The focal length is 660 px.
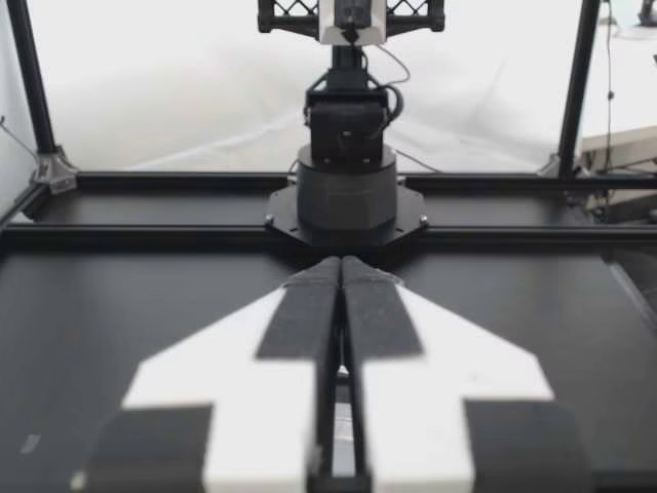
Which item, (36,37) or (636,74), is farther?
(636,74)

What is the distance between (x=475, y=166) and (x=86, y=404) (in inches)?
25.93

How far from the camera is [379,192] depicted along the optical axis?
75.5 centimetres

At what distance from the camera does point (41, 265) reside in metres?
0.750

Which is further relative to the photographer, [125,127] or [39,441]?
[125,127]

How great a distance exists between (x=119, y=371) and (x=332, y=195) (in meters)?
0.296

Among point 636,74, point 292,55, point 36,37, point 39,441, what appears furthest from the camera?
point 636,74

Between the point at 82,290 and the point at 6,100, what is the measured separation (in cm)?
32.6

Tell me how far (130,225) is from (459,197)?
1.429 feet

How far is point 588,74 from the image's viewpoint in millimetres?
874

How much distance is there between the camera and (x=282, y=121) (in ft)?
3.692

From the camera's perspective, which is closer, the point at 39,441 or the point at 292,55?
the point at 39,441

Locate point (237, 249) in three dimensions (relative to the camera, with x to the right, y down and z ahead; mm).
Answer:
(-133, 7, 785)

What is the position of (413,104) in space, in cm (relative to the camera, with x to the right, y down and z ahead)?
(10.3, -22.4, 105.4)

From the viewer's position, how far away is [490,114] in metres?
1.010

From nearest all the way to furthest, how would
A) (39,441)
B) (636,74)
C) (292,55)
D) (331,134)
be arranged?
(39,441), (331,134), (292,55), (636,74)

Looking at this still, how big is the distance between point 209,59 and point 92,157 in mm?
241

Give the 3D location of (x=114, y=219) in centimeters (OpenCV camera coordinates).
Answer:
(-30.6, -3.1, 85.5)

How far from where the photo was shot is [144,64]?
1006mm

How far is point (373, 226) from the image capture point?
769 millimetres

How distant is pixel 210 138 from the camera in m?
1.091

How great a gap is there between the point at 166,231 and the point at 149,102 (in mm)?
329

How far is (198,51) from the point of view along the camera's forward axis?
1.029 meters
